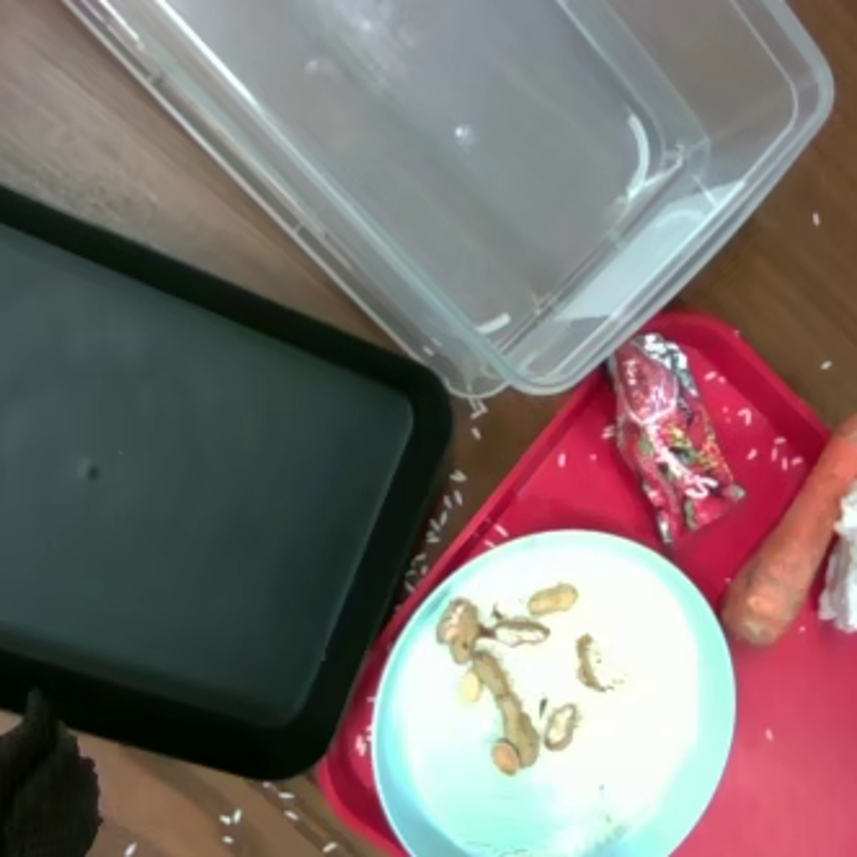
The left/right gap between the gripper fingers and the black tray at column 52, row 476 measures 18.4 cm to the left.
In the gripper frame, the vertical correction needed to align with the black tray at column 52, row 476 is 8.5 cm down.
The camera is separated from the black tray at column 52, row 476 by 34.9 cm.
